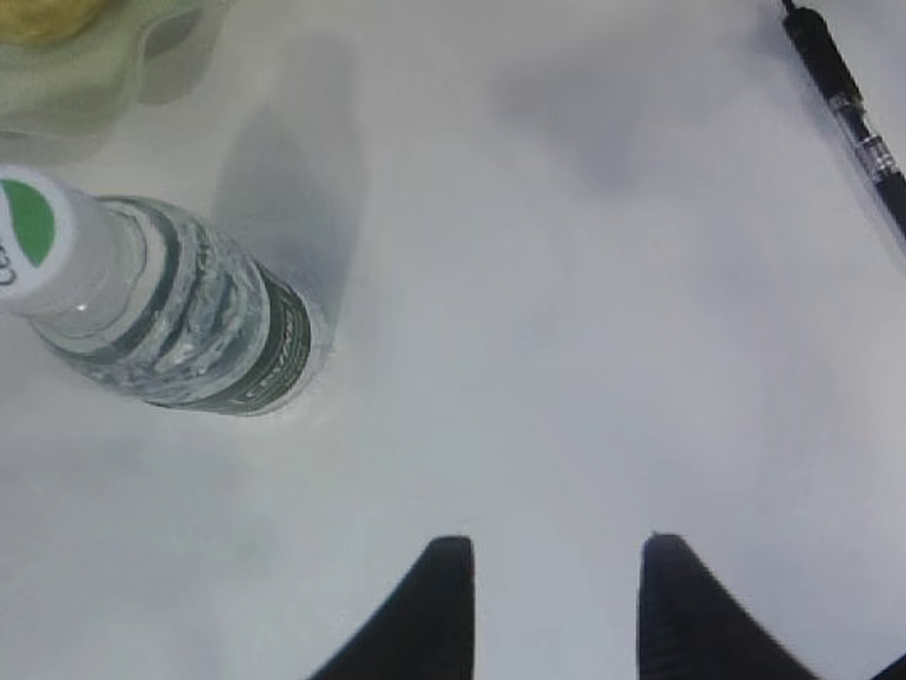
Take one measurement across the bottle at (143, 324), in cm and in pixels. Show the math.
Actual size ~ 5.9 cm
Endpoints: (127, 393), (173, 208)
Apparent size = sqrt((173 - 127)**2 + (393 - 208)**2) = 191 px
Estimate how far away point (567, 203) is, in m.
0.374
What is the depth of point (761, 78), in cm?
38.1
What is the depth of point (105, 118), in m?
0.370
